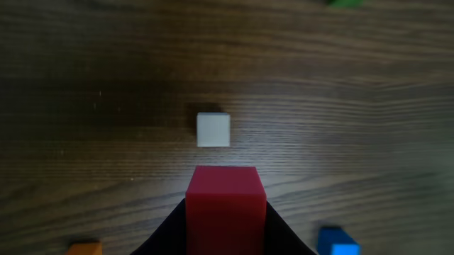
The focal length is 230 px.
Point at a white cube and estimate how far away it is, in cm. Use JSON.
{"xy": [212, 130], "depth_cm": 19.1}
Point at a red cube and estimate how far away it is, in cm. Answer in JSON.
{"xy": [226, 202], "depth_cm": 8.1}
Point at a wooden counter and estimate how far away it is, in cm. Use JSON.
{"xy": [106, 84], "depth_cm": 19.6}
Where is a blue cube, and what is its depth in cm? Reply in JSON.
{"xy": [337, 240], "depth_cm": 21.6}
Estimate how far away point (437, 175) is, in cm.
23.8
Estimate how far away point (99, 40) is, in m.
0.19
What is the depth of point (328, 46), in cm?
21.1
